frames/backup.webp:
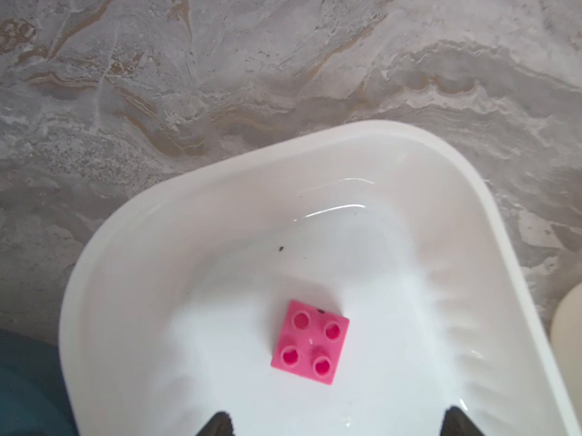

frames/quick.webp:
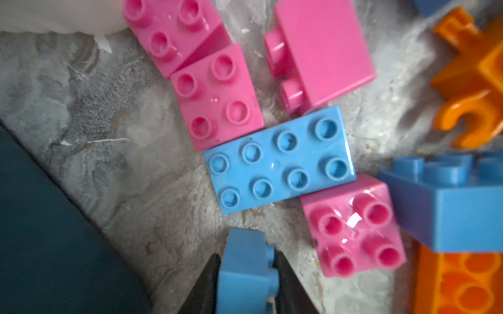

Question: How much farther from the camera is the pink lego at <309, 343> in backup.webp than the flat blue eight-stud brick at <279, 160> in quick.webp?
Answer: 72 mm

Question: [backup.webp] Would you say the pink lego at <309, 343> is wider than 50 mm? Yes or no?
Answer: no

